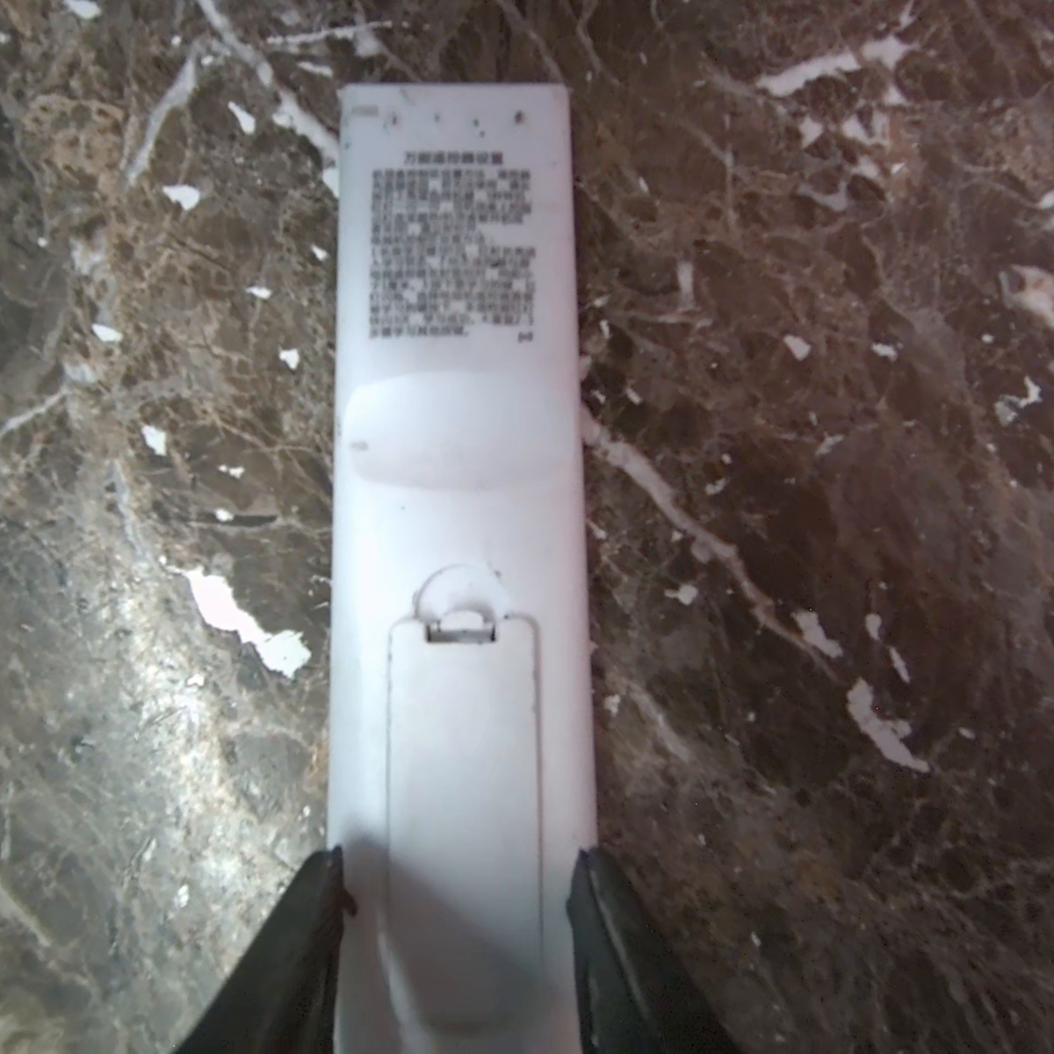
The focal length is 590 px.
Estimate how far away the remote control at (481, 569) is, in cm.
10.9
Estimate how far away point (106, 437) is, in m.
0.130
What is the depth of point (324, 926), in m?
0.080
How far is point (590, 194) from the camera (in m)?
0.139
